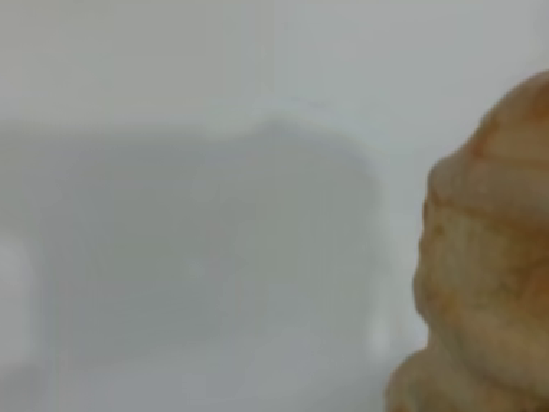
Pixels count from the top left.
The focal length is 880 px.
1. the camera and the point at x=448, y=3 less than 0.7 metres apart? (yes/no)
yes
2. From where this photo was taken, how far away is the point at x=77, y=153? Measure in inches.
10.6
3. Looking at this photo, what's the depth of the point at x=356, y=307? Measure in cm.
28.6
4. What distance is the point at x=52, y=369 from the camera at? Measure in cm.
26.9
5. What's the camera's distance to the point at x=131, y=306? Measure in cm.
27.2
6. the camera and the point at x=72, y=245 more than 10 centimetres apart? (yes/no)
yes
